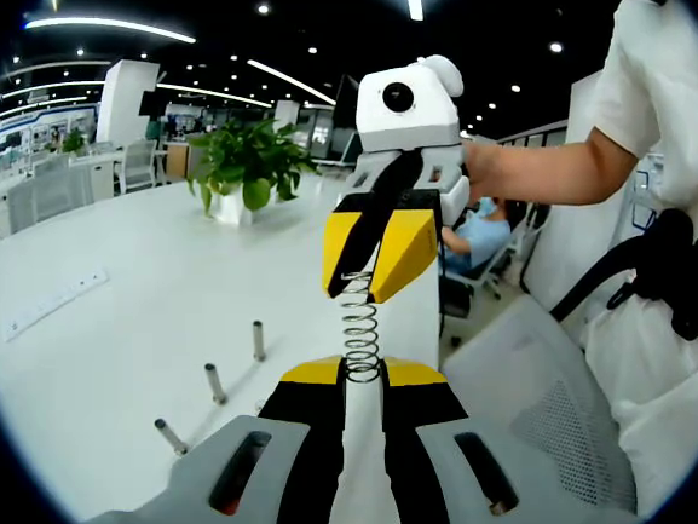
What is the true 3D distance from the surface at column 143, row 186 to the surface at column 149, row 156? Straight line: 36.4 centimeters.
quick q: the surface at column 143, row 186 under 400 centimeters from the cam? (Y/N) Y.
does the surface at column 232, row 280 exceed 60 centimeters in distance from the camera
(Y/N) N.
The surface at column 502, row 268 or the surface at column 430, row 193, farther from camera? That's the surface at column 502, row 268.
